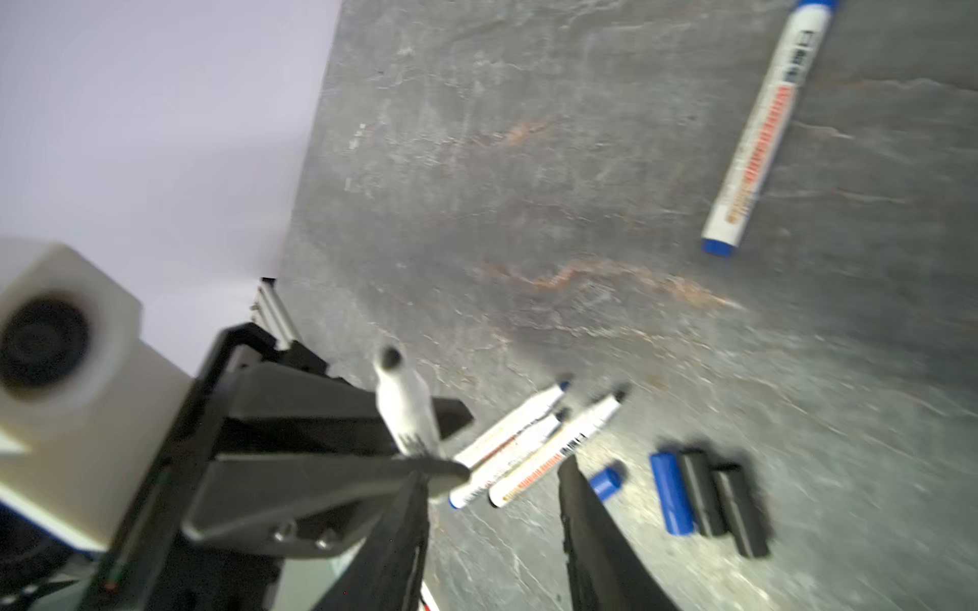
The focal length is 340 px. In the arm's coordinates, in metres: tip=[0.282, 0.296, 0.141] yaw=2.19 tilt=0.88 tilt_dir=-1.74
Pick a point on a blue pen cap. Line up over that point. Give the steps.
Blue pen cap: pixel (677, 514)
Where the gripper would land: (640, 408)
Gap right in the picture ≈ 0.018 m
Gap up in the picture ≈ -0.044 m
Picture right, in the arm's axes = (cos(yaw), sin(yaw)) = (cos(2.19), sin(2.19)) = (-0.580, 0.814)
Picture up, in the arm's axes = (-sin(yaw), cos(yaw)) = (-0.814, -0.580)
Move = gap right × picture right + gap up × picture up = 0.018 × (-0.580, 0.814) + (-0.044) × (-0.814, -0.580) = (0.025, 0.040) m
New position = tip + move = (0.282, 0.296) + (0.025, 0.040) = (0.307, 0.336) m
Distance to move = √(0.025² + 0.040²) = 0.047 m
Lined up before moving (within 0.02 m)? 0.047 ≥ 0.02, so no
